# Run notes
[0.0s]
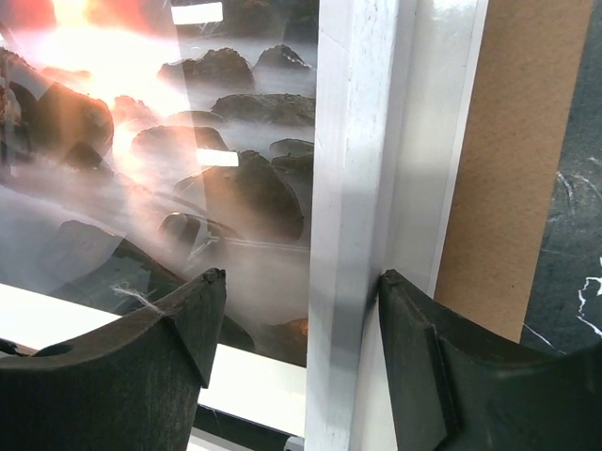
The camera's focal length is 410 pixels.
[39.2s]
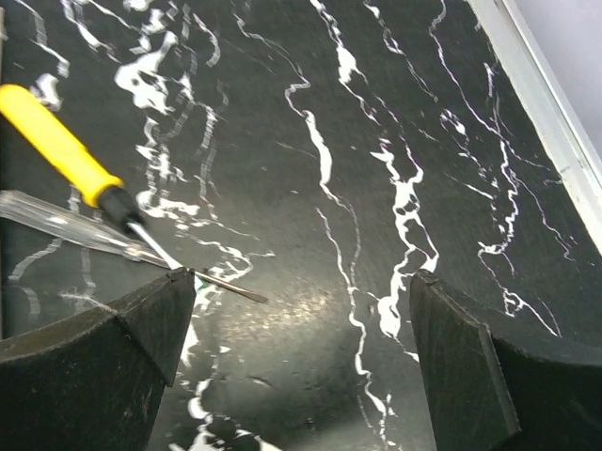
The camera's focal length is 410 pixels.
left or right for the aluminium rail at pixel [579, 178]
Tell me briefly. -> The aluminium rail at pixel [579, 178]? right.
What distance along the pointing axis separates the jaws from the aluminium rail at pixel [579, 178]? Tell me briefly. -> Approximately 11.1cm.
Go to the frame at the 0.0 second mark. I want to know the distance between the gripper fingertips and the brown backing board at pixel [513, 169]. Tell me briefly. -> Distance is 8.2cm.
